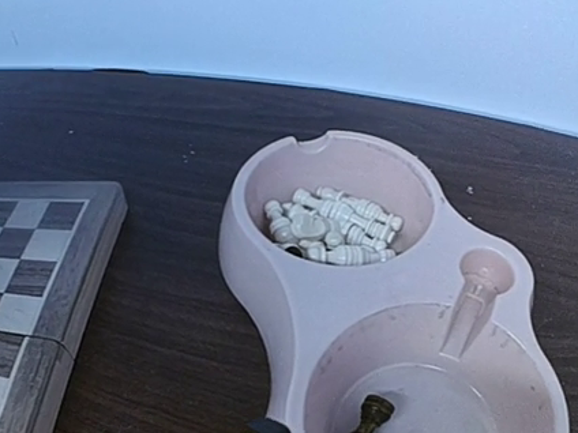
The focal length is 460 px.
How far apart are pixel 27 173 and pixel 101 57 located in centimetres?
24.7

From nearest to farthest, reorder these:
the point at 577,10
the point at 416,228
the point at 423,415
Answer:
1. the point at 423,415
2. the point at 416,228
3. the point at 577,10

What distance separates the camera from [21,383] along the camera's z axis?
21.5cm

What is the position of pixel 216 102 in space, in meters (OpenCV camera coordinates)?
(-0.075, -0.119, 0.469)

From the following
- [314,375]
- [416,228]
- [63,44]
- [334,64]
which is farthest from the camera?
[63,44]

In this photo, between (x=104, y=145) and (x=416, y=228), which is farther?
(x=104, y=145)

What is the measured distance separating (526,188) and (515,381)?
8.66 inches

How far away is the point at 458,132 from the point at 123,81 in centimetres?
38.3

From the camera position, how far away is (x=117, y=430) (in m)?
0.23

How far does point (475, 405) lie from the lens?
8.98 inches

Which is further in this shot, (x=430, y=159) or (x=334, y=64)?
(x=334, y=64)

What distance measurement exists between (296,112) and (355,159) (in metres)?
0.14

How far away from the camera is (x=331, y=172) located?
0.34m

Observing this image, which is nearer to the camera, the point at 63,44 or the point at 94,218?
the point at 94,218

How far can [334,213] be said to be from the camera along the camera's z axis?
325 mm

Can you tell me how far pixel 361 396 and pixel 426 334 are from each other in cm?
4.8

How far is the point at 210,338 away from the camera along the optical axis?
0.27 meters

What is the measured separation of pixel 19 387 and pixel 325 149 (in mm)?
259

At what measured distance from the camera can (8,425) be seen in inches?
7.72

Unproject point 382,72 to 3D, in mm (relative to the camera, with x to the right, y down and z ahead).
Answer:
(106, -161, 498)

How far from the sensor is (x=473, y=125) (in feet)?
1.46

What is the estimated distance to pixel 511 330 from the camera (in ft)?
0.71

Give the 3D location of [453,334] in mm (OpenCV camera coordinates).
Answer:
(90, 64, 237)
